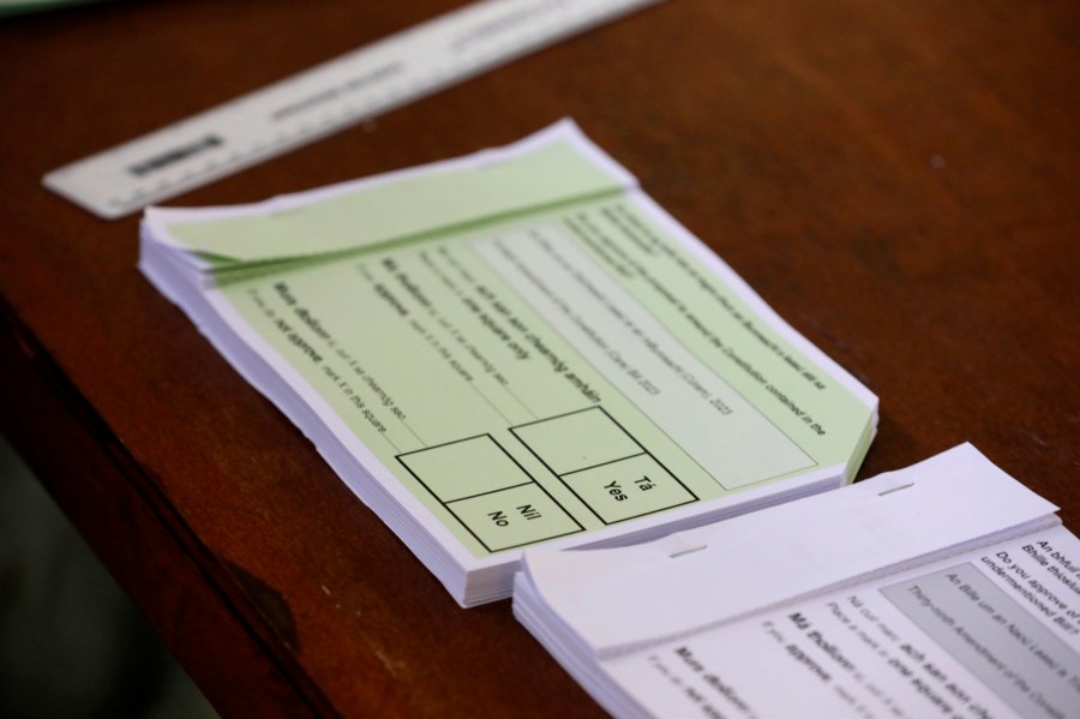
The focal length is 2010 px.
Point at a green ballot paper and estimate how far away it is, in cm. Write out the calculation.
Position in the image: (513, 355)
Endpoints: (141, 259), (867, 445)
Size in pixels = √((867 - 141)² + (445 - 259)²) = 749 px
Actual size ≈ 23.5 cm
Depth = focal length · actual size / size in pixels = 2010 · 23.5 / 749 = 63.1 cm
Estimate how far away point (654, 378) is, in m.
0.627
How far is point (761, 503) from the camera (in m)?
0.584
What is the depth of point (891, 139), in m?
0.777
